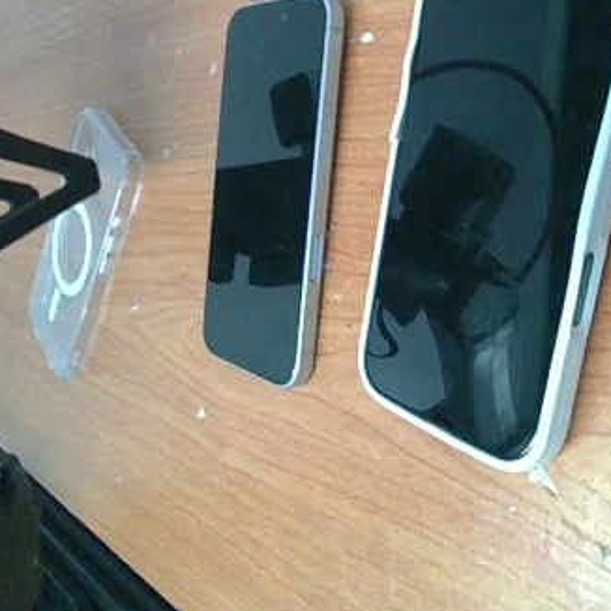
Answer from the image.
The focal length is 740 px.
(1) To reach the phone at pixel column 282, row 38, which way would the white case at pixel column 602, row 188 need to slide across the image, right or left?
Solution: left
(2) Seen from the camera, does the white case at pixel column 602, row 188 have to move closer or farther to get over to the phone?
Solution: farther
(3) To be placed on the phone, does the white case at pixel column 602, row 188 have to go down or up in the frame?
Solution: up
